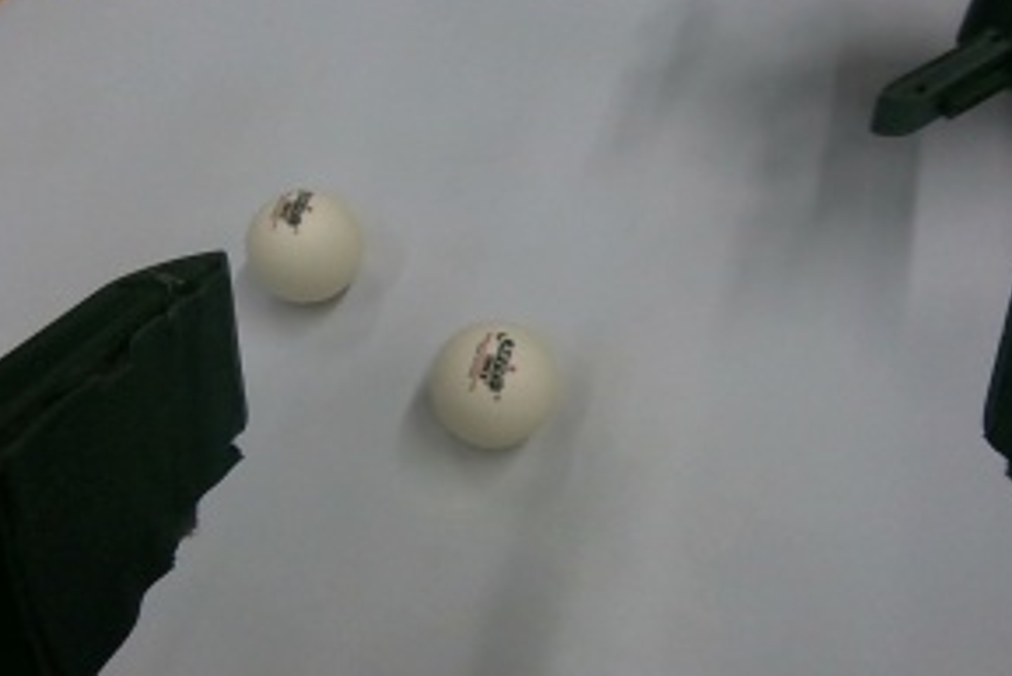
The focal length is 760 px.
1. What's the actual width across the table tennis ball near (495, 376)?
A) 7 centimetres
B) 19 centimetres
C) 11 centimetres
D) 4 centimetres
D) 4 centimetres
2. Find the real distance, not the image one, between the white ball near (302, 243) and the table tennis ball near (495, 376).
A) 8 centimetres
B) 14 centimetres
A) 8 centimetres
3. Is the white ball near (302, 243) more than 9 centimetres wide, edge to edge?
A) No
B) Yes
A) No
